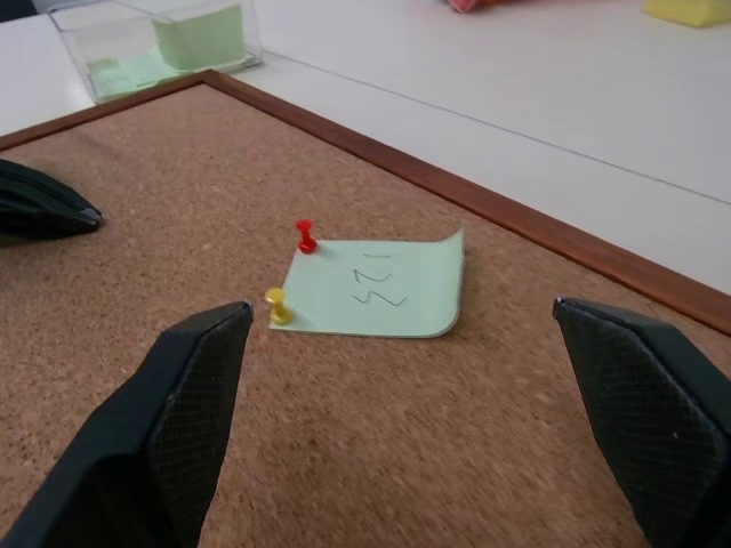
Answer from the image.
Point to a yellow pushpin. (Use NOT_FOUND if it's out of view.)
<279, 306>

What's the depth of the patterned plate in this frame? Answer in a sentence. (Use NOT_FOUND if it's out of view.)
NOT_FOUND

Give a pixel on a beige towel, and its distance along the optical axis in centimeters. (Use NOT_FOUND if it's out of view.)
NOT_FOUND

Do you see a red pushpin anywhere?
yep

